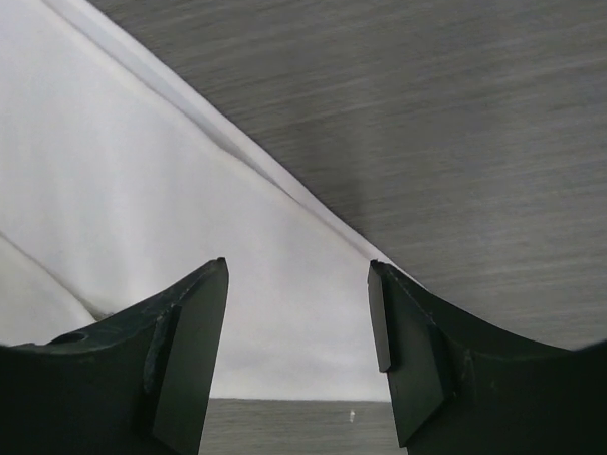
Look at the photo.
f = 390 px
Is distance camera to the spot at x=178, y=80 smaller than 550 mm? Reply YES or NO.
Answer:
YES
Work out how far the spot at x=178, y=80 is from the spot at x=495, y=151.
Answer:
193 mm
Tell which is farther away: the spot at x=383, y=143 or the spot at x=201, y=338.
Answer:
the spot at x=383, y=143
